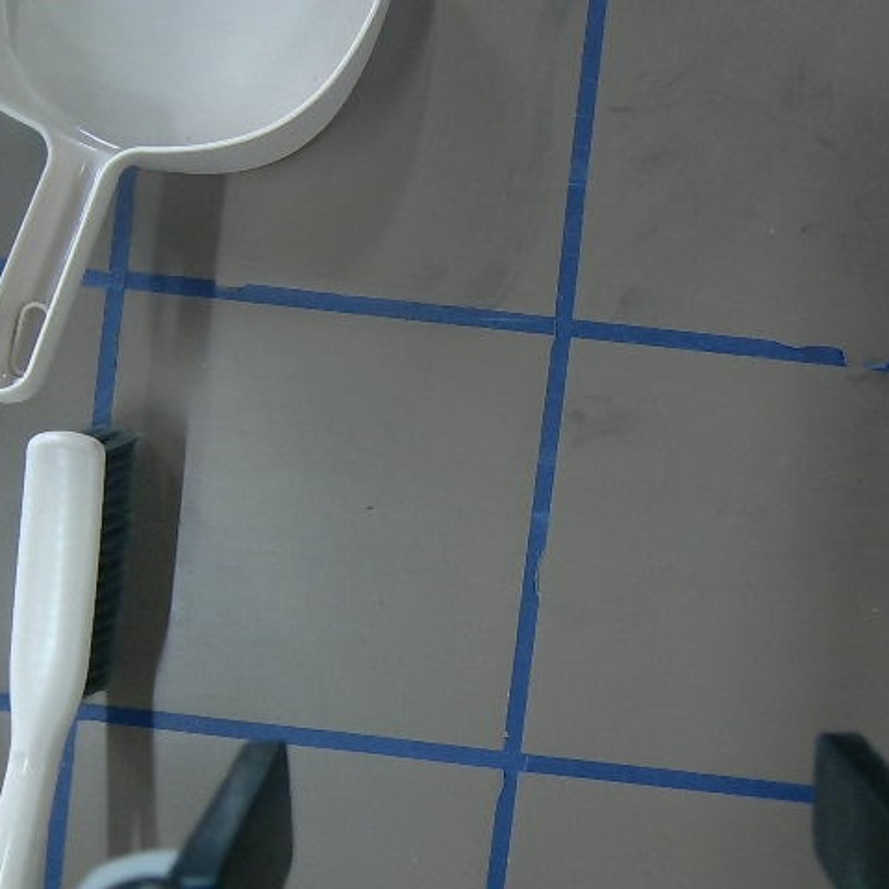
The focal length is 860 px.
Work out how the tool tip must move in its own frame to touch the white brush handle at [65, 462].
Left 21.9 cm / up 2.5 cm / forward 26.6 cm.
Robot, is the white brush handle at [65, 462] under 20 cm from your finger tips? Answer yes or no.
No.
